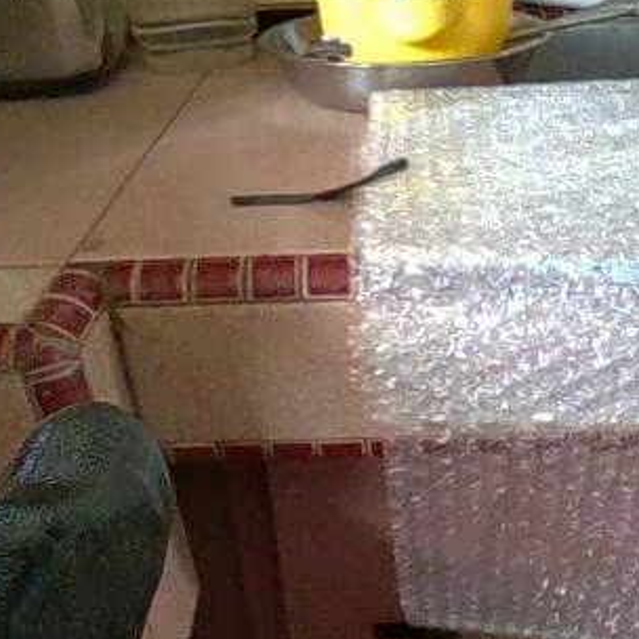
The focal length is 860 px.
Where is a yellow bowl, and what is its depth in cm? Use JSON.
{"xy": [436, 24], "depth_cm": 43.4}
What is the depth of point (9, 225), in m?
0.360
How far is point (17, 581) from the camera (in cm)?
6.7
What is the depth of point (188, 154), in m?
0.428
